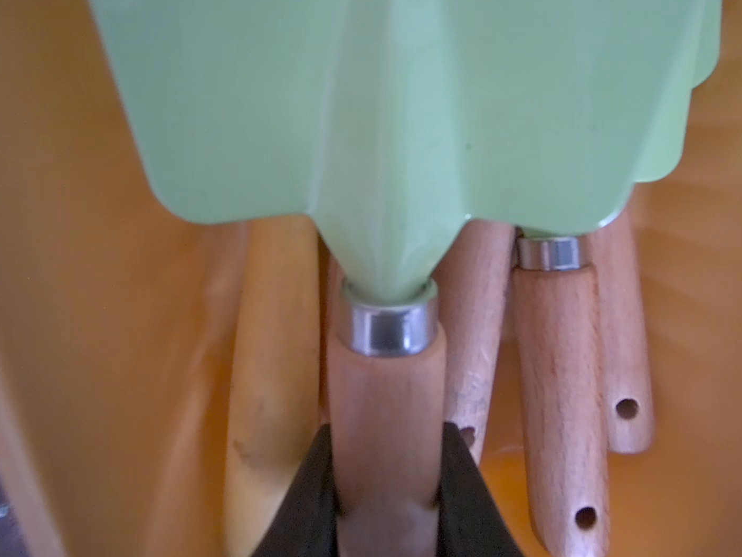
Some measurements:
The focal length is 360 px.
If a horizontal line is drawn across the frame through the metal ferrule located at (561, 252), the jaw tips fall below it.
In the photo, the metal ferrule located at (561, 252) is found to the right of the gripper.
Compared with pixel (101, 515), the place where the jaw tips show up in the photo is higher.
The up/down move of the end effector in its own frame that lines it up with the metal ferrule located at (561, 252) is 0.042 meters up.
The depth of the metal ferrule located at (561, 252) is 0.096 meters.
